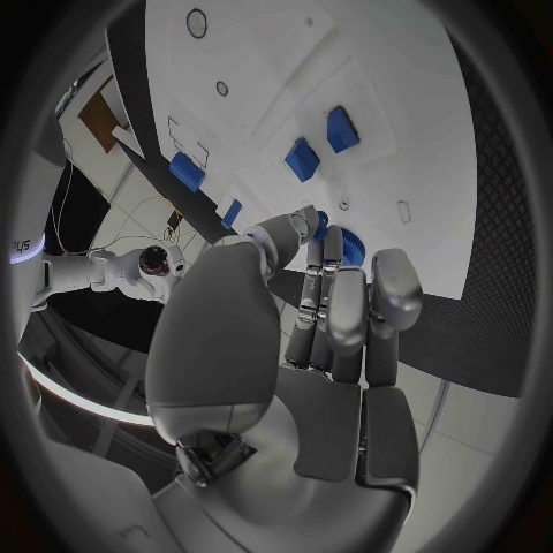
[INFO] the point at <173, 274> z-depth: 30.3 cm
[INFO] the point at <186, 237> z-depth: 142.5 cm
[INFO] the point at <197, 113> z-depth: 12.5 cm
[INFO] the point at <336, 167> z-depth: 10.4 cm
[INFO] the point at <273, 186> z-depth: 17.2 cm
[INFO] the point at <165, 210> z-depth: 120.8 cm
